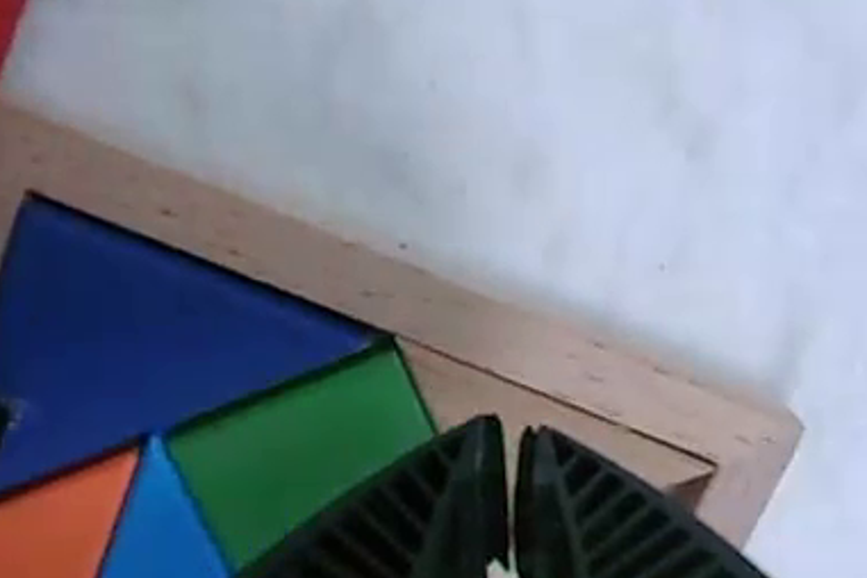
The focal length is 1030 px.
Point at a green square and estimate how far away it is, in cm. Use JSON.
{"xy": [274, 458], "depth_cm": 15.2}
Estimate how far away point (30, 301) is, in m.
0.14
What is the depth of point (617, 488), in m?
0.12
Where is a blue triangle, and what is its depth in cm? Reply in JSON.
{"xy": [117, 337], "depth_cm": 14.7}
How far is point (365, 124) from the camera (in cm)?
14.8
